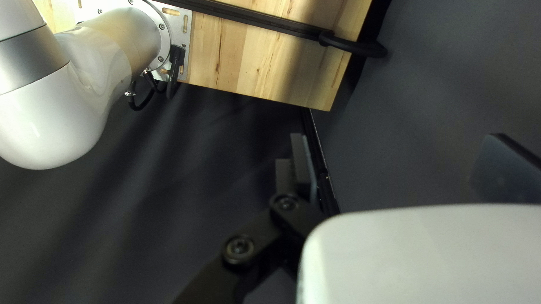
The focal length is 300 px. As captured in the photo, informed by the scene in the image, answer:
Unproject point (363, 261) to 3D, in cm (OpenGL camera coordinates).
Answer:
(2.1, -2.5, -6.7)

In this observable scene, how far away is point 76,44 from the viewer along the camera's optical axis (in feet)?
1.084

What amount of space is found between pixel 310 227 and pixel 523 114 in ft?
1.164

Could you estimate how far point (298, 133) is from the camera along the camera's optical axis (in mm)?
862

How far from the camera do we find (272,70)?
0.554 m

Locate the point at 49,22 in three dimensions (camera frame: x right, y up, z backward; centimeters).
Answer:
(-36.7, 21.4, -50.2)

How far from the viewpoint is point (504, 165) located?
125mm

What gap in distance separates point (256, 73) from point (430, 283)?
52.6 cm

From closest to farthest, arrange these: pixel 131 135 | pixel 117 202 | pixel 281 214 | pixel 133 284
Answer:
pixel 281 214 < pixel 133 284 < pixel 117 202 < pixel 131 135

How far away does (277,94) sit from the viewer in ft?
1.903

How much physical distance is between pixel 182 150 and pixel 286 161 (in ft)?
2.089

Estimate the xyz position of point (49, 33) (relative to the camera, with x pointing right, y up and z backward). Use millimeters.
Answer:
(-193, 102, -263)

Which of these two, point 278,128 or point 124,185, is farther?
point 278,128

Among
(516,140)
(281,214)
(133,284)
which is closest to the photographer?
(281,214)

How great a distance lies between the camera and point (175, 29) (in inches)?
19.83

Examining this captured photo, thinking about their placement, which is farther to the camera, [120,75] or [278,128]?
[278,128]

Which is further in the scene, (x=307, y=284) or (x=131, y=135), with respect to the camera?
(x=131, y=135)

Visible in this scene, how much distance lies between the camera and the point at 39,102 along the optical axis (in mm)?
258

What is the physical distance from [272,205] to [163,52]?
49.8cm

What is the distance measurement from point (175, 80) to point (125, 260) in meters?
0.335

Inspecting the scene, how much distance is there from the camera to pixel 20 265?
495 mm

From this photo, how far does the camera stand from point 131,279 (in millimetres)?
511
